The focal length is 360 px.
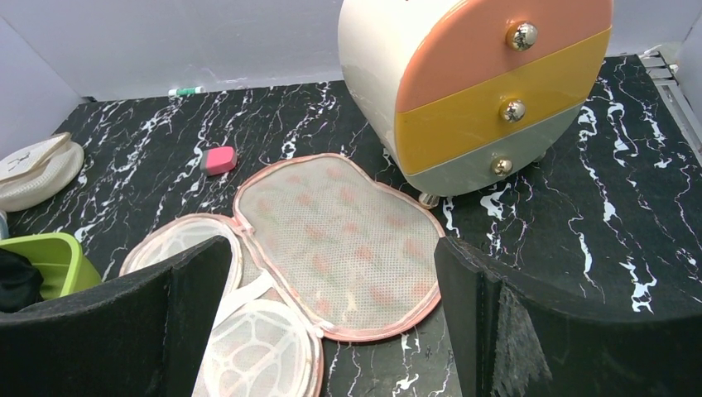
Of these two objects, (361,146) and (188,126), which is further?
(188,126)

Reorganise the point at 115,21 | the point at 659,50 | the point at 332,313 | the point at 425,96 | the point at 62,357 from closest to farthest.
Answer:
1. the point at 62,357
2. the point at 425,96
3. the point at 332,313
4. the point at 659,50
5. the point at 115,21

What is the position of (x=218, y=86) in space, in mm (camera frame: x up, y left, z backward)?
(238, 272, -735)

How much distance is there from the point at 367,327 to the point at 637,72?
1.768 feet

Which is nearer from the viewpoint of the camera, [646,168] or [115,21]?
[646,168]

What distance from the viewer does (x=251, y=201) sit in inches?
19.43

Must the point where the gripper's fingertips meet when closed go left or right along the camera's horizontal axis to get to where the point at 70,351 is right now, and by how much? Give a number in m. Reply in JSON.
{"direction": "left", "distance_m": 0.040}

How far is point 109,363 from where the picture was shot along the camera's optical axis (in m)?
0.072

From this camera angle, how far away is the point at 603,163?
0.443 metres

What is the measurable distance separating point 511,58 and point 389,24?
0.355ft

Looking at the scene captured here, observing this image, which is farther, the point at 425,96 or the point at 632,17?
the point at 632,17

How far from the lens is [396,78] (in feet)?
0.976

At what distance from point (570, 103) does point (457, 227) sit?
179 mm

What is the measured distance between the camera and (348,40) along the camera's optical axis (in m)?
0.382

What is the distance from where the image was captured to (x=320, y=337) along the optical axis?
371mm

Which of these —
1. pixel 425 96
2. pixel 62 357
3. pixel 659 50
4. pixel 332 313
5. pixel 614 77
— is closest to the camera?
pixel 62 357

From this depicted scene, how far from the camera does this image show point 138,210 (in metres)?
0.558

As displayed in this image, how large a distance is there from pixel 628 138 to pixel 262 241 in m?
0.488

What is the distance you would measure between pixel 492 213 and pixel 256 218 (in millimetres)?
300

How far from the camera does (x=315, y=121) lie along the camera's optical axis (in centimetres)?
60.4

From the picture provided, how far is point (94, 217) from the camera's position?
22.31 inches

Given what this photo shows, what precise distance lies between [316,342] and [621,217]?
1.181 ft

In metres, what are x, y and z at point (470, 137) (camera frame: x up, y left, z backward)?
(0.064, -0.118, -0.355)

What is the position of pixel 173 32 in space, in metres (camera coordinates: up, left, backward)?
(0.320, 0.336, -0.671)

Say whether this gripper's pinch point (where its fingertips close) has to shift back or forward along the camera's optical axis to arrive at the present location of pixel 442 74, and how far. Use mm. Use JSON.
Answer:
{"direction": "forward", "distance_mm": 145}

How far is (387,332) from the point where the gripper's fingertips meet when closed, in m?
0.246

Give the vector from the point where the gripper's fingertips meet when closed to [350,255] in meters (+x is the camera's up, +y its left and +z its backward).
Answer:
(-0.046, -0.007, -0.274)
